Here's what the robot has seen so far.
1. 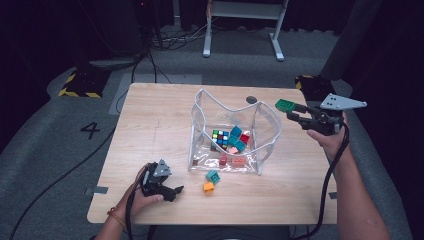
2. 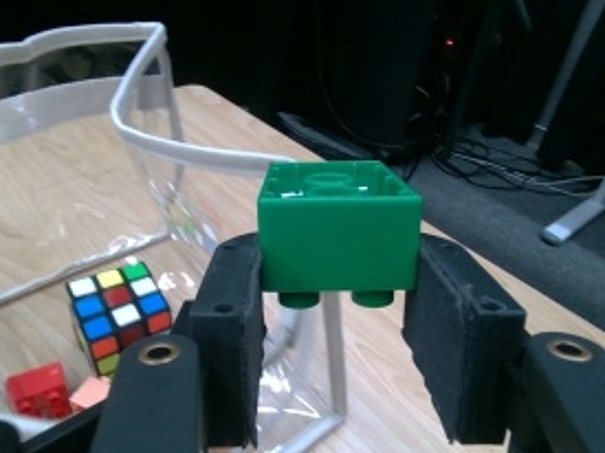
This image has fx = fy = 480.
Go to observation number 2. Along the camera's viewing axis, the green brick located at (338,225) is 9.2 centimeters out.
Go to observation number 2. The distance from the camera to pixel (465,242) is 154.8 centimeters.
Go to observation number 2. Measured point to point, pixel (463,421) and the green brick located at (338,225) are 4.0 centimeters apart.
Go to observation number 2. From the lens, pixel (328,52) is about 168.3 centimeters away.
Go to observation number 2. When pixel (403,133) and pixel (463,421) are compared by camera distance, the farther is pixel (403,133).
